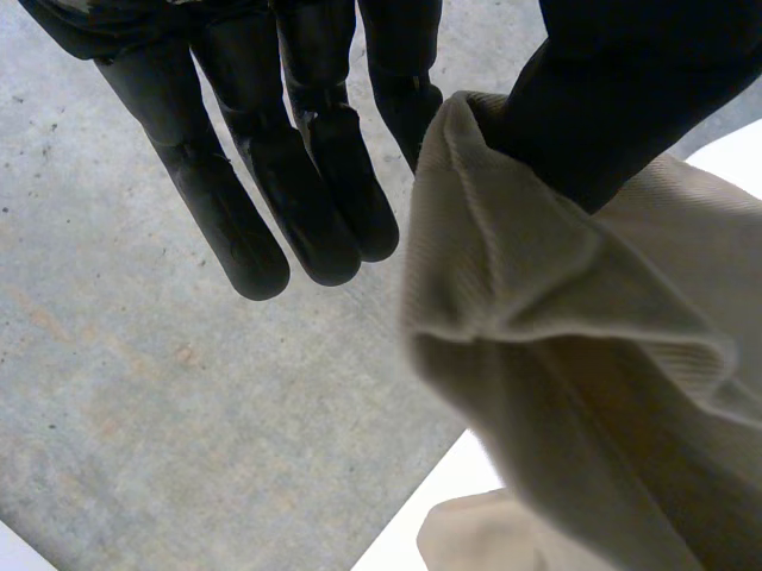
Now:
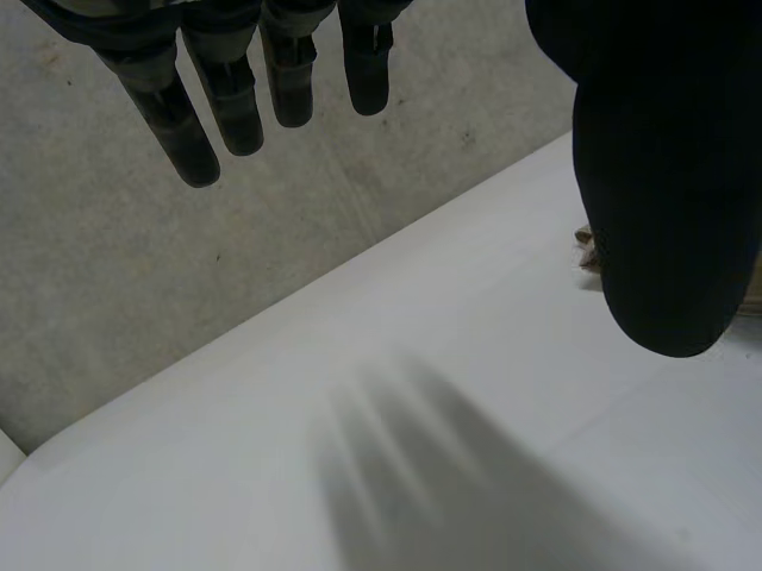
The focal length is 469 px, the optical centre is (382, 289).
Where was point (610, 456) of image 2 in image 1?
out of view
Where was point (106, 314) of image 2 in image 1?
[272, 554]
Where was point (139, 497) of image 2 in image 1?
out of view
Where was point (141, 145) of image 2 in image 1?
[266, 397]
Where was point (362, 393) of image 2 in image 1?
out of view
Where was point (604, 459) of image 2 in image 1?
out of view
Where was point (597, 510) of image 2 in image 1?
out of view
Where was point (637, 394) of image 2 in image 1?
out of view
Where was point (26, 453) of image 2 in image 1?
out of view
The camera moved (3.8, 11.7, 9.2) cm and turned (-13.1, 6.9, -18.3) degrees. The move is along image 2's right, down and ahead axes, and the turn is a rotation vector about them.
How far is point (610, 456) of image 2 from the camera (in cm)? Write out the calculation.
In image 1: out of view, so can't triangulate
Depth ~ 26.0 cm
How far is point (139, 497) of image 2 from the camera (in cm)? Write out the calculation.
In image 1: out of view, so can't triangulate
Depth ~ 41.3 cm
